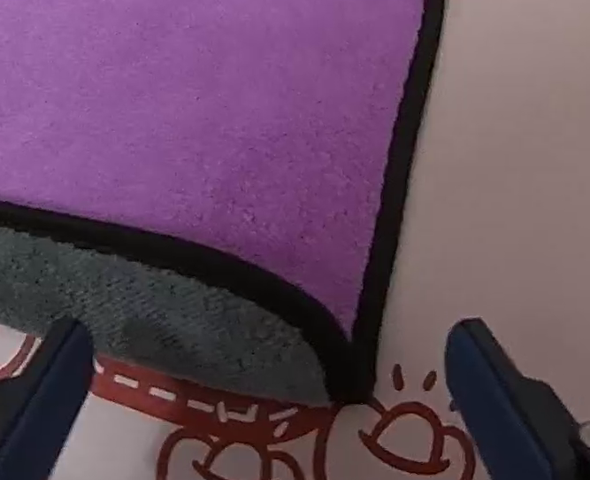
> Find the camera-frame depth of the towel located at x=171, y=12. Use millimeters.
186 millimeters.
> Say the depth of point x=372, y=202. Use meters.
0.156 meters.
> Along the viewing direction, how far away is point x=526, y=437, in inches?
3.1 inches.
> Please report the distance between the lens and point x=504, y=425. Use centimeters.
8.8 centimeters.
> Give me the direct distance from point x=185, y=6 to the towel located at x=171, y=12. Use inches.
0.2 inches.
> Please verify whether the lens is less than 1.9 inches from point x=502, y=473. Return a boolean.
False
